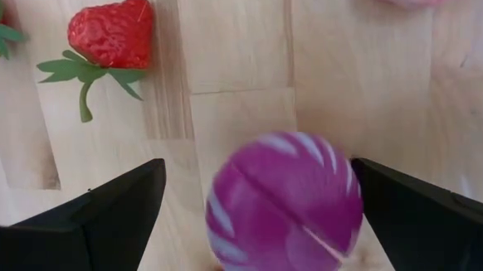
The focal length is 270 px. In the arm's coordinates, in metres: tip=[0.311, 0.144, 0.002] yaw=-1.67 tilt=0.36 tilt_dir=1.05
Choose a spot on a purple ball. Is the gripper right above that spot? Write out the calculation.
Purple ball: at (285, 203)
Going straight down, the gripper lands at: (258, 168)
Error right in the picture ≈ 0.015 m
Error up in the picture ≈ 0.002 m
Picture right, in the arm's axes = (cos(yaw), sin(yaw)) = (cos(-1.67), sin(-1.67)) = (-0.099, -0.995)
Picture up, in the arm's axes = (-sin(yaw), cos(yaw)) = (0.995, -0.099)
Move = error right × picture right + error up × picture up = 0.015 × (-0.099, -0.995) + 0.002 × (0.995, -0.099) = (0.001, -0.015) m
Goal = tip + move = (0.311, 0.144) + (0.001, -0.015) = (0.312, 0.129) m
Length of the move = √(0.001² + (-0.015)²) = 0.015 m
Lined up (within 0.02 m)? 0.015 < 0.02, so yes
